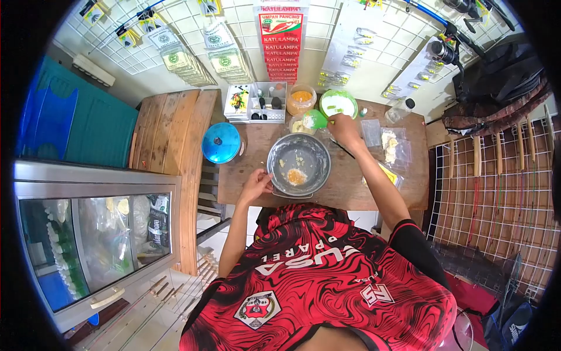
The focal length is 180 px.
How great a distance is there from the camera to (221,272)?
15.91 inches

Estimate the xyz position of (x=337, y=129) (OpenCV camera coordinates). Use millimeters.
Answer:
(122, -132, 452)

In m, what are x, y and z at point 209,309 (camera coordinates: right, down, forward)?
(-0.125, 0.199, 0.200)

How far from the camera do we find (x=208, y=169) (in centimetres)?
132.4

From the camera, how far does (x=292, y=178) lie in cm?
64.6

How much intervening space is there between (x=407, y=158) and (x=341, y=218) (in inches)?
18.62

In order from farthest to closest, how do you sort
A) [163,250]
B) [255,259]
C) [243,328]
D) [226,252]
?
[163,250] → [226,252] → [255,259] → [243,328]

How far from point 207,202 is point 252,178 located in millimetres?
702

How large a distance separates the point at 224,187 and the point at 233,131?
0.235 metres

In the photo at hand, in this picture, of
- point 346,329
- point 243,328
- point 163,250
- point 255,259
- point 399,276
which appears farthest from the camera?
point 163,250

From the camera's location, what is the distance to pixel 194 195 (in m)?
0.604

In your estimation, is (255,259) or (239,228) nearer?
(255,259)

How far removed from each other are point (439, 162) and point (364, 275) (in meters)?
0.805

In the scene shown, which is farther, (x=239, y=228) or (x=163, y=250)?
(x=163, y=250)

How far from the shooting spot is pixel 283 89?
2.017 feet

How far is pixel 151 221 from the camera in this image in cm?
49.1

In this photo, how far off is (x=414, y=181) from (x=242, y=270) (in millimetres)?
793

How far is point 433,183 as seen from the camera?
28.73 inches

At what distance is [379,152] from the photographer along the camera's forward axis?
0.707 meters

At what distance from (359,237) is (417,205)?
0.538m

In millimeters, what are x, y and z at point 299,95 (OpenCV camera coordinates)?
(34, -354, 695)

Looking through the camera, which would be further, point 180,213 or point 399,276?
point 180,213

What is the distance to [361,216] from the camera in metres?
1.441
